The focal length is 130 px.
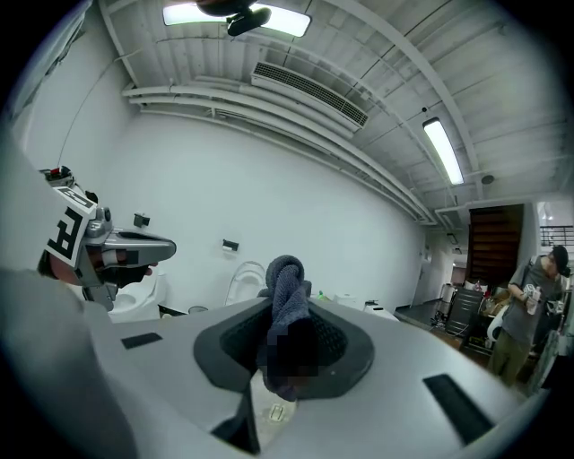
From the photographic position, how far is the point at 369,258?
2087mm

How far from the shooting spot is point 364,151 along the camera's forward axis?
1.789 meters

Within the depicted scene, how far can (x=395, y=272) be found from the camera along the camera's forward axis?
235.1 cm

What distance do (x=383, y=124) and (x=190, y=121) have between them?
96.52 inches

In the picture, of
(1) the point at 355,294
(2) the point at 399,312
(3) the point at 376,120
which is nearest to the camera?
(3) the point at 376,120

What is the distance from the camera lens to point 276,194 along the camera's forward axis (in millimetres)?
1617

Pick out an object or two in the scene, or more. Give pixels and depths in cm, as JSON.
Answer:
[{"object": "cloth", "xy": [285, 291], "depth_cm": 9.3}]

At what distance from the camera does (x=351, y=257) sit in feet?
6.392

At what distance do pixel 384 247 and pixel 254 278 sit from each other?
233.4 cm

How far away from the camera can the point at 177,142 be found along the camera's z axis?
123.6 cm

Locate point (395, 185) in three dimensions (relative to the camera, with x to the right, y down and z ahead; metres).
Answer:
(1.676, -0.718, 1.742)

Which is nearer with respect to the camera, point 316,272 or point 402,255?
point 316,272

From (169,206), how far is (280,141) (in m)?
1.579

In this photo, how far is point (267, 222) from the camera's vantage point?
61.96 inches

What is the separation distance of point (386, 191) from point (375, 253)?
44.46 inches

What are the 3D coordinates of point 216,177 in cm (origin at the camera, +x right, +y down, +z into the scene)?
(-82.2, -62.3, 140.5)

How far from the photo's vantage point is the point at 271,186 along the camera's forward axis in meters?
1.600

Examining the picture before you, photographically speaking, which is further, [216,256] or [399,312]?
[399,312]
